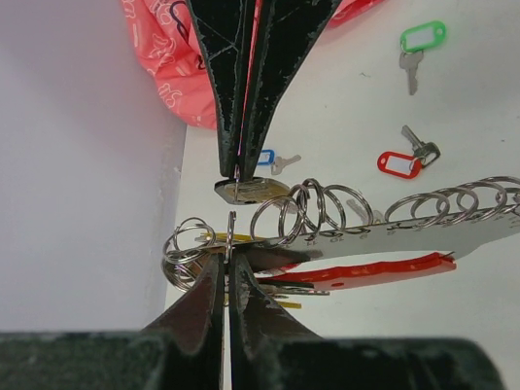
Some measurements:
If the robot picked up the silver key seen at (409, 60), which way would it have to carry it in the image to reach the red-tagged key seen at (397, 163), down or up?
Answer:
Down.
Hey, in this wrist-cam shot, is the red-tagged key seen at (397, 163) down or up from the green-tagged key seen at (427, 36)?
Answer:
Down.
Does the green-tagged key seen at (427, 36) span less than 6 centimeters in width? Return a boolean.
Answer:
True
